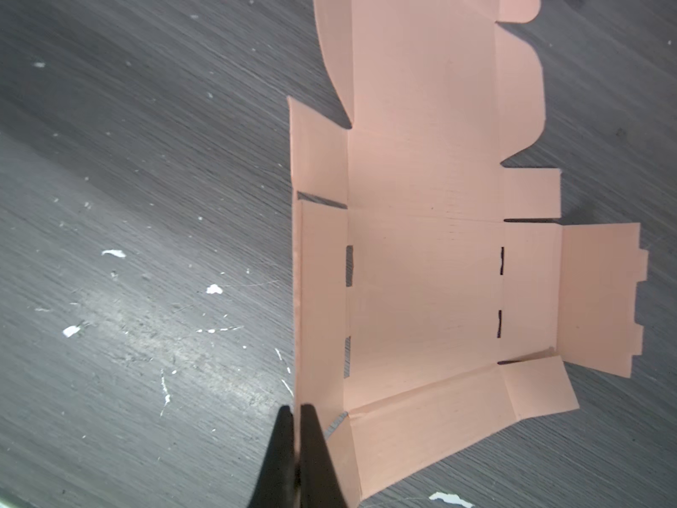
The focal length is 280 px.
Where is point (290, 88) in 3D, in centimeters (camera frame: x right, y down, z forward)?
(-3.7, -11.3, 20.6)

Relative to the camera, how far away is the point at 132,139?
0.184 m

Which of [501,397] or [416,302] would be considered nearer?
[416,302]

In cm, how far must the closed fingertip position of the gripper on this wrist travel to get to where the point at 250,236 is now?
13.5

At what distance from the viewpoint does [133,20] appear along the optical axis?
0.184 metres

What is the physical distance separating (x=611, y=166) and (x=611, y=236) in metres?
0.071

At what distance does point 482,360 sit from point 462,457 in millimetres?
73

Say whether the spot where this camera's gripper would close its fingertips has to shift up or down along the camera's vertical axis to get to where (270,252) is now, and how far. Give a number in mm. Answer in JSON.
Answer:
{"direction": "up", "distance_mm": 52}

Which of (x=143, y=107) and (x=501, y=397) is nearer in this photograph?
(x=143, y=107)

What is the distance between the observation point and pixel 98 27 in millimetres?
180

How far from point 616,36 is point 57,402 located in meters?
0.490

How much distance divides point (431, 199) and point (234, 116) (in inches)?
6.01

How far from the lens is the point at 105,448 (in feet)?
0.595

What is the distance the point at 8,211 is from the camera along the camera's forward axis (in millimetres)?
168

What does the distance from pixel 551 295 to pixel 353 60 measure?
22.2 centimetres

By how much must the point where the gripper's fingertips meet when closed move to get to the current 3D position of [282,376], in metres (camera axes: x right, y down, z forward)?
(-0.027, 0.034, 0.113)

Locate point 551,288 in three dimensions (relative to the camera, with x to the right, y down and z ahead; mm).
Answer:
(159, 25, 244)

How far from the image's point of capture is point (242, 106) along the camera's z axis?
20.0 centimetres

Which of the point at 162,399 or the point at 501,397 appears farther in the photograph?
the point at 501,397

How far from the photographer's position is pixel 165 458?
190 millimetres

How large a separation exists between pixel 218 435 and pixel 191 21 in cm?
28.3

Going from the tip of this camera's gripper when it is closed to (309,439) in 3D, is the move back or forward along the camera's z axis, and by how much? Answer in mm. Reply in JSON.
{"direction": "back", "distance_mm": 18}

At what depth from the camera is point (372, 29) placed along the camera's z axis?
8.31 inches

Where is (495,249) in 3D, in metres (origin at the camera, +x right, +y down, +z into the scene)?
(0.114, -0.003, 0.232)

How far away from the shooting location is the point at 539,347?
0.242 m
